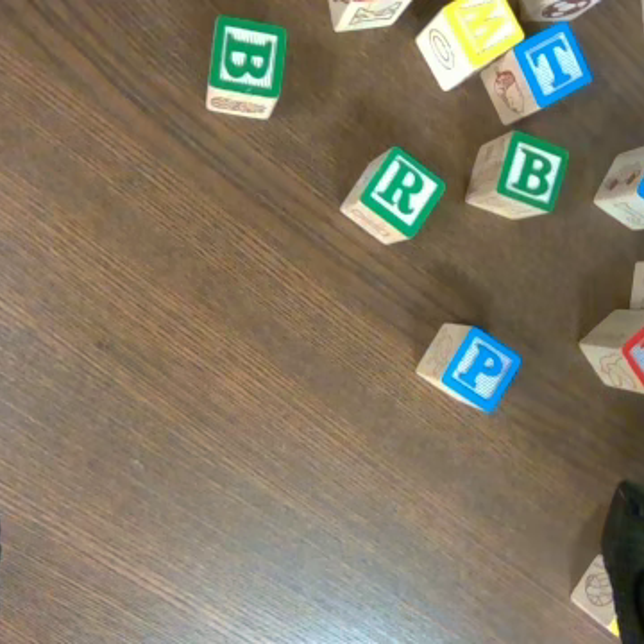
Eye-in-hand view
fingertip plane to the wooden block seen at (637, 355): 17.2 cm
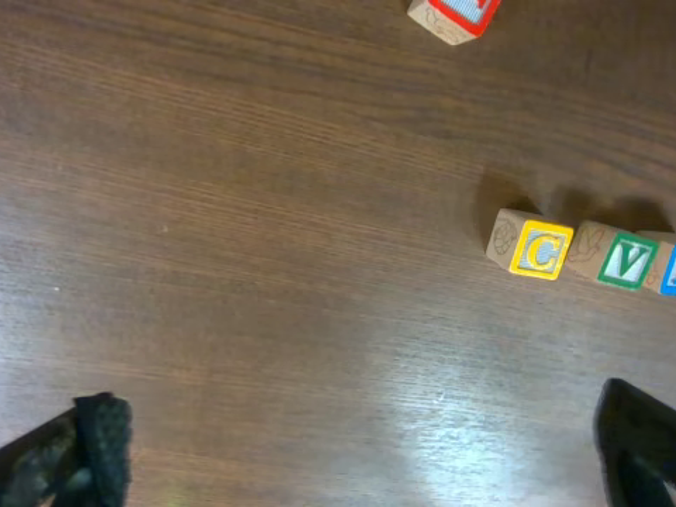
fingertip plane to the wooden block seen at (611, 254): 15.3 cm
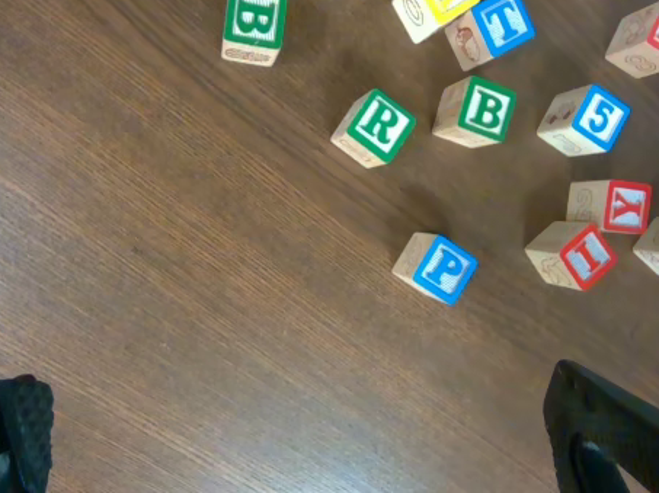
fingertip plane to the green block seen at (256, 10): 19.6 cm
